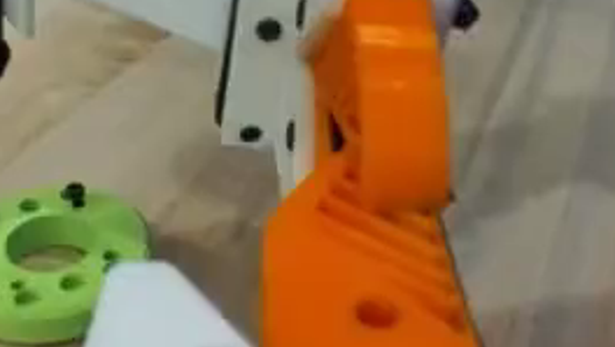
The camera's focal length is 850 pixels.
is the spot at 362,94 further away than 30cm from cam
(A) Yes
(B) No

B

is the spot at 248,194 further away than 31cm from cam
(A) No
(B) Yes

B

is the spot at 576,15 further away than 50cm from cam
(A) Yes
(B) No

A

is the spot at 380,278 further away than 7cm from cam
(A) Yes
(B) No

A

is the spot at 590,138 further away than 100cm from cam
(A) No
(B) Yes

A

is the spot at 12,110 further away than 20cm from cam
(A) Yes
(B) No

A

